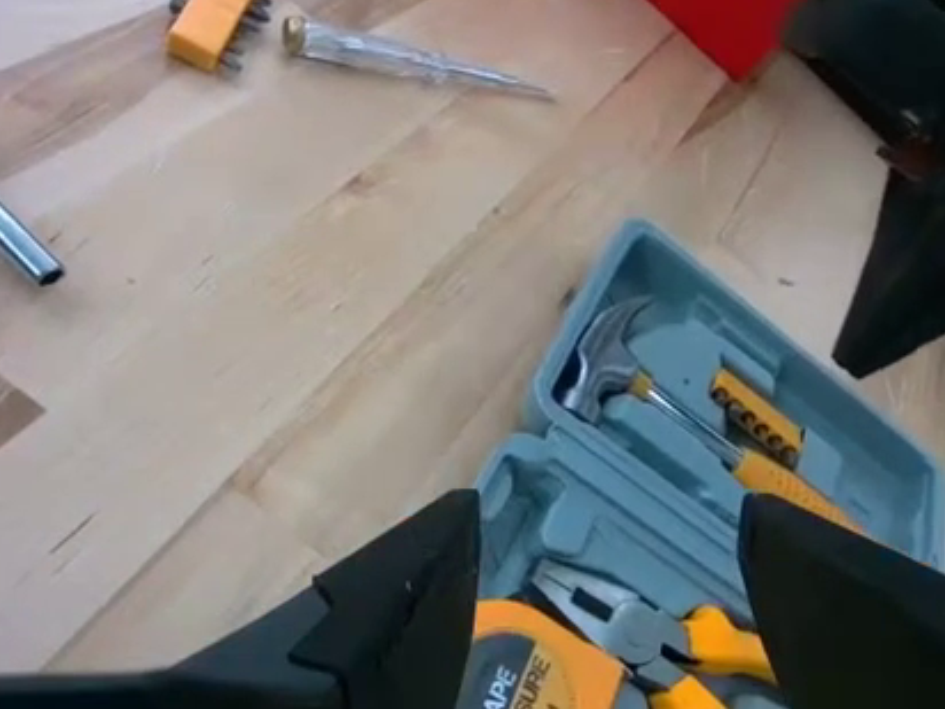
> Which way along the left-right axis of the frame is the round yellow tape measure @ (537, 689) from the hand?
left
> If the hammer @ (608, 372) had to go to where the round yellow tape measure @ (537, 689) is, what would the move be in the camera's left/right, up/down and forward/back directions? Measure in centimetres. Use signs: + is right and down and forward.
(-2.5, 8.8, -7.7)
